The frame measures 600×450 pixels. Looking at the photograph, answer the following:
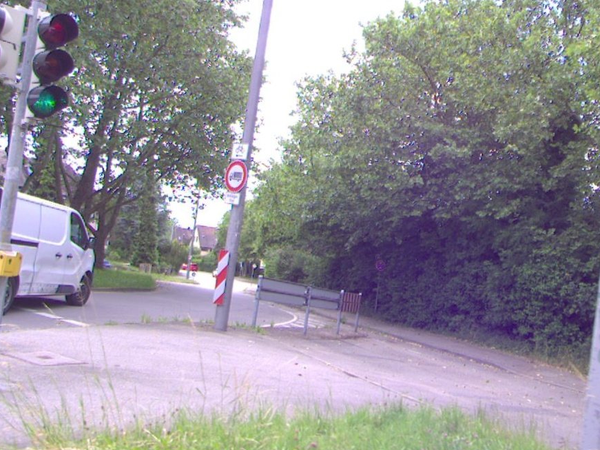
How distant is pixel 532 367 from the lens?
1686 cm

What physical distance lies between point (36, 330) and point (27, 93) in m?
5.31

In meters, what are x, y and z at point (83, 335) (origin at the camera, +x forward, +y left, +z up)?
(10.38, 3.04, -1.54)

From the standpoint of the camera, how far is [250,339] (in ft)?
40.9

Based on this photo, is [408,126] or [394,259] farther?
[394,259]

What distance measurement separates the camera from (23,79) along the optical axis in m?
6.13

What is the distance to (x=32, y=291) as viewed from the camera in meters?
12.7

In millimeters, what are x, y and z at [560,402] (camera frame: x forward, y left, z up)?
(11711, -4740, -3113)

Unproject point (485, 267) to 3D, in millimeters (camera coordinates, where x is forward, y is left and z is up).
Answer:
(22240, -6248, -1380)

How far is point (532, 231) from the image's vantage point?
19.9 metres

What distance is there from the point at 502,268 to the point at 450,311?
9.55 feet

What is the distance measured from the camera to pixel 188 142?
28723 mm

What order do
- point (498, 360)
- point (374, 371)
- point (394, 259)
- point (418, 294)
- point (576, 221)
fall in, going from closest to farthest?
1. point (374, 371)
2. point (498, 360)
3. point (576, 221)
4. point (418, 294)
5. point (394, 259)

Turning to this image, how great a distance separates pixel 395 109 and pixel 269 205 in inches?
1277

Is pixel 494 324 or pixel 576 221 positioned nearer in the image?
pixel 576 221

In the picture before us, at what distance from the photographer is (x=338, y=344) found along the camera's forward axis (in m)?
16.6

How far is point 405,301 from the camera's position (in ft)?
88.4

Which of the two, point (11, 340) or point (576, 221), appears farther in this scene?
point (576, 221)

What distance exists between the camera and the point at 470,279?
883 inches

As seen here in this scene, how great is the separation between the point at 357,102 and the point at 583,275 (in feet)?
32.6

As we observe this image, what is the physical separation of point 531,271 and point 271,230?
130 feet

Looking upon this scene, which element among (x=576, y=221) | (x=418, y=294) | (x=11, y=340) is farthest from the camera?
(x=418, y=294)

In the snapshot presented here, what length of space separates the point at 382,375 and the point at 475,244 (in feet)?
41.9
